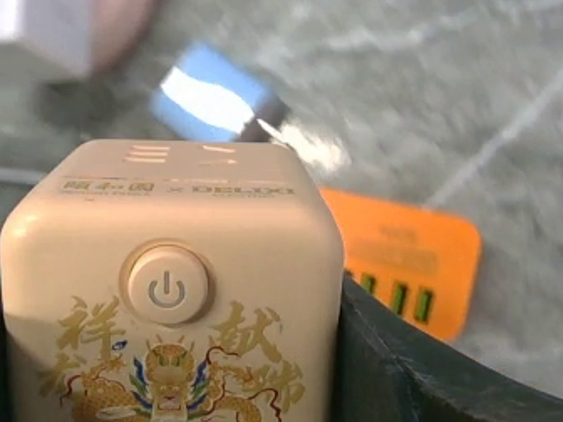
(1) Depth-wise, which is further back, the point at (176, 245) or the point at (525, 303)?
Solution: The point at (525, 303)
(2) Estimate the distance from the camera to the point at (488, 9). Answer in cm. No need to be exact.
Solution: 30 centimetres
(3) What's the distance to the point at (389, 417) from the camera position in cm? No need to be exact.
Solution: 9 centimetres
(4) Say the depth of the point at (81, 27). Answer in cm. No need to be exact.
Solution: 29 centimetres
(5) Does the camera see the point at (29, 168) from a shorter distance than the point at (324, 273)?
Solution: No
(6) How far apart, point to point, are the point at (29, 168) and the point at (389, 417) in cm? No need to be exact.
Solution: 29 centimetres
